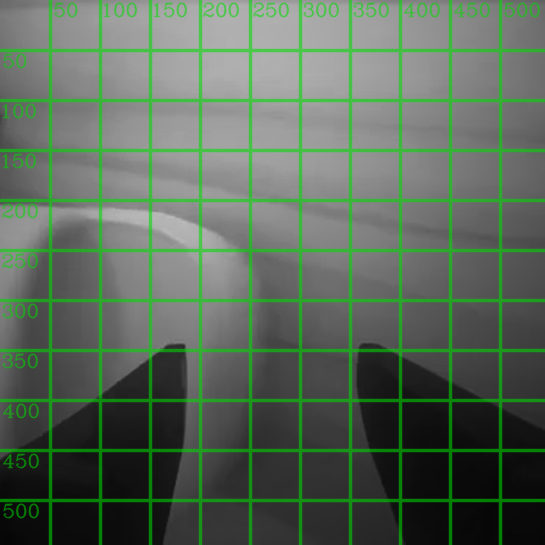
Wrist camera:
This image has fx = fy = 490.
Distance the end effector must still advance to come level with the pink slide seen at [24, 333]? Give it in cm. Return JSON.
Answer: {"answer_cm": 2.0}
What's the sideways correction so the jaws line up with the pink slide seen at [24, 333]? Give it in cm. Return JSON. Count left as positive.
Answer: {"left_cm": 6.6}
